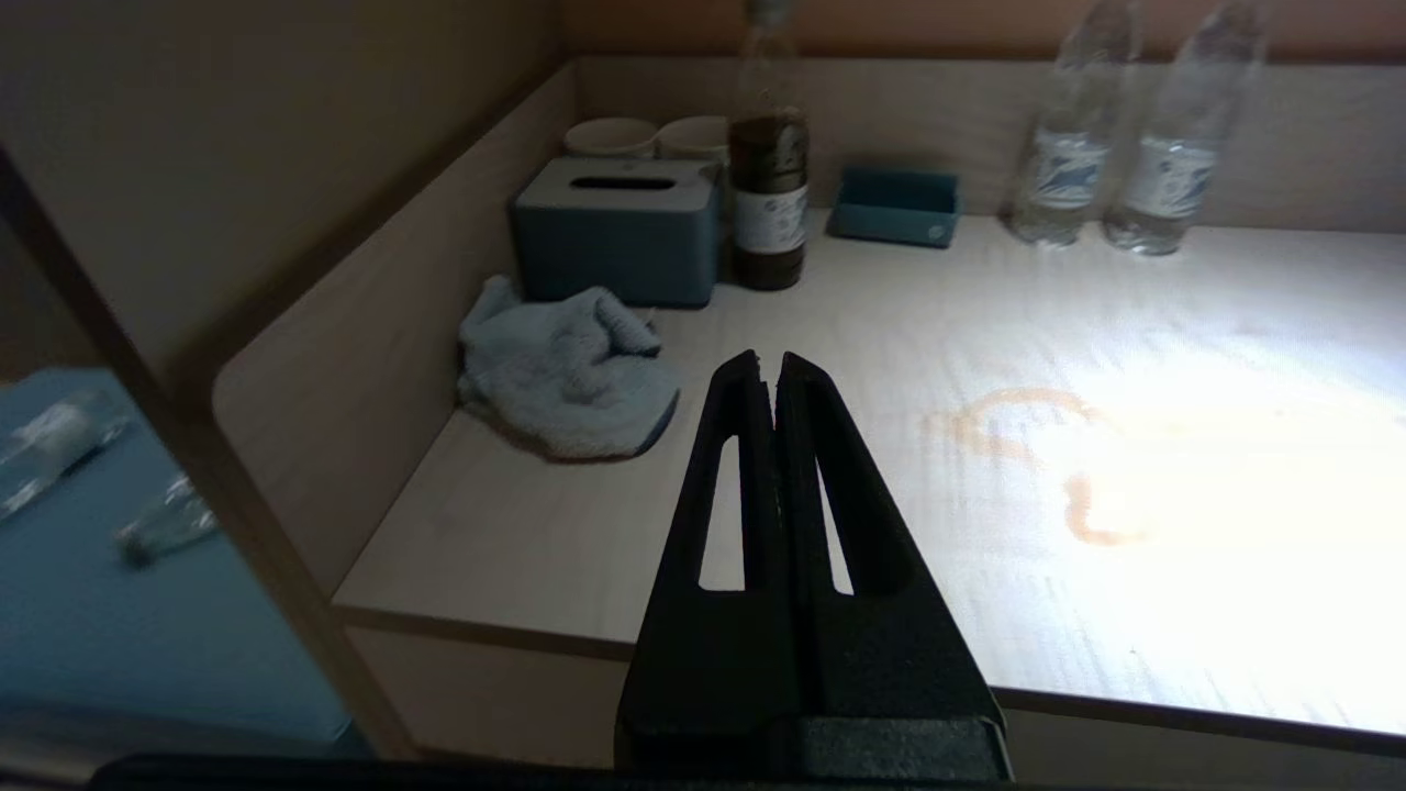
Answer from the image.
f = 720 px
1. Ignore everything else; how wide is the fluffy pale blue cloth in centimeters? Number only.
15.0
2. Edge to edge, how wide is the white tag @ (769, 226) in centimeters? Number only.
5.5
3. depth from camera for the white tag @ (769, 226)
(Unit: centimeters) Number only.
57.8
